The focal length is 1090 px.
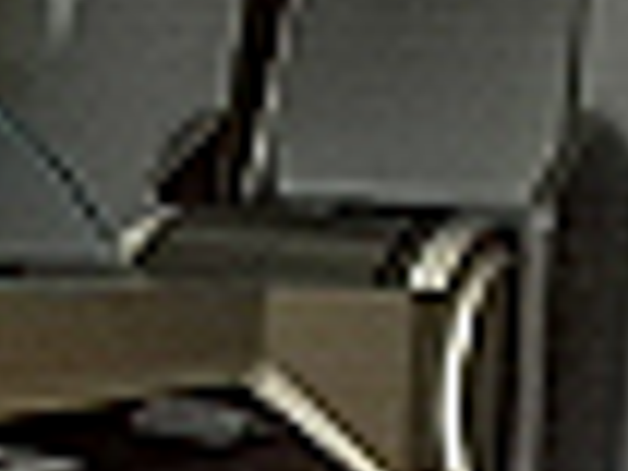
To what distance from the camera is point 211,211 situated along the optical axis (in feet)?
1.56

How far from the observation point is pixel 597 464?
447mm

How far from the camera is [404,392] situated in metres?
0.39

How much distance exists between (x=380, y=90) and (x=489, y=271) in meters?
0.19

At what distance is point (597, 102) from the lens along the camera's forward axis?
47.0 cm

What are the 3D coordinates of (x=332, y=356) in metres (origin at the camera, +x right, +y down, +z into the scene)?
(0.007, 0.040, 0.366)

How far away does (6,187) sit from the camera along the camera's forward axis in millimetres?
666

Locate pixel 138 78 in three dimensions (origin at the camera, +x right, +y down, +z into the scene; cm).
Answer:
(-9.8, -8.9, 61.9)

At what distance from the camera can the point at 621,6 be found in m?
0.47

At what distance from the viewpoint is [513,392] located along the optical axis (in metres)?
0.43

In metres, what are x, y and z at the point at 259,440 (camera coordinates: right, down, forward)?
(-0.018, 0.071, 0.384)

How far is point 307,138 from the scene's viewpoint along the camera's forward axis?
23.29 inches

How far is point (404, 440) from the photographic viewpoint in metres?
0.39
